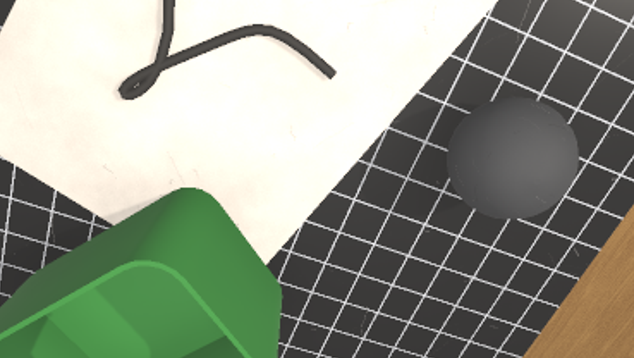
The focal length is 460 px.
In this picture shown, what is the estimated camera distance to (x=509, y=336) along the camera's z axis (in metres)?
0.340

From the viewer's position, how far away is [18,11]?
25.1 centimetres

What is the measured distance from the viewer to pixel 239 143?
281 millimetres

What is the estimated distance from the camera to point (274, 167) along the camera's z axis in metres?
0.287

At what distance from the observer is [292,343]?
0.338 metres

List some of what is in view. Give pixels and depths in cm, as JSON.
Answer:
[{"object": "ball", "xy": [512, 157], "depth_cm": 22.1}, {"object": "bin", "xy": [124, 348], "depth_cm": 33.2}]

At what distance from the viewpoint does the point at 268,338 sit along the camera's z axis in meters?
0.259

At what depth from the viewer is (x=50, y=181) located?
28.7cm
